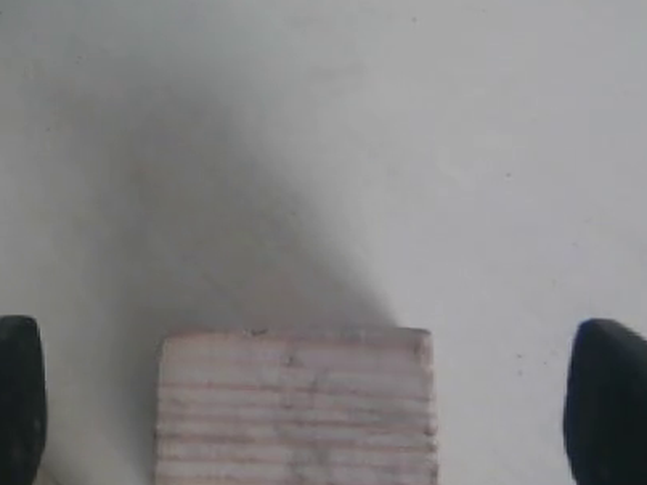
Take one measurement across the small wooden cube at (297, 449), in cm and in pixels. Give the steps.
Real size ≈ 4.8 cm
Opposite edges: (158, 449), (435, 449)
Size in the image = 435 - 158 = 277 px
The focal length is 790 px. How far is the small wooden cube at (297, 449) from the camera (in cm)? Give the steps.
Depth = focal length × real size / size in the image = 790 × 4.8 / 277 = 13.7 cm
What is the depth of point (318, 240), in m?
0.199
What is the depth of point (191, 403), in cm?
14.2
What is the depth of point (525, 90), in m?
0.207
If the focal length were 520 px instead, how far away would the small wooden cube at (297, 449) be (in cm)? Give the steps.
Depth = focal length × real size / size in the image = 520 × 4.8 / 277 = 9.0 cm
